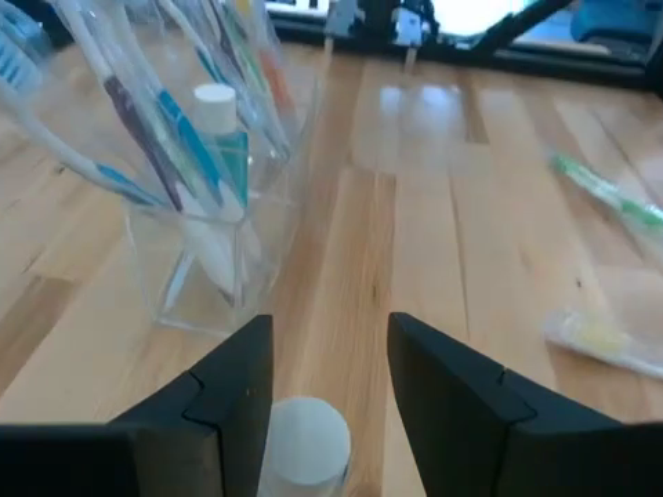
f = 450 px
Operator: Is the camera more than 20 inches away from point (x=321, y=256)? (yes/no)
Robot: no
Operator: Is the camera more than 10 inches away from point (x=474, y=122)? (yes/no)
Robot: yes
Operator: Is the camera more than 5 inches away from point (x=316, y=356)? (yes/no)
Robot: yes
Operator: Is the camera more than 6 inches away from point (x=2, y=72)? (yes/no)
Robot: no
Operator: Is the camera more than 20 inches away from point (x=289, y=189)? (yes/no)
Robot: no
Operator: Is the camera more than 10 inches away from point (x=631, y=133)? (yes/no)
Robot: yes
